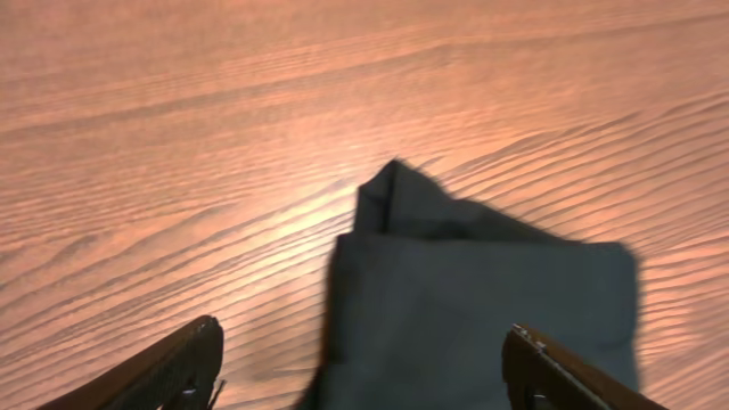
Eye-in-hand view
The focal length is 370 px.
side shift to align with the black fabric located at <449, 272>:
5.7 centimetres right
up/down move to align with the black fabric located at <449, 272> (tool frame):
7.9 centimetres down
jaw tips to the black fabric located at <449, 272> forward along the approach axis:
13.5 centimetres
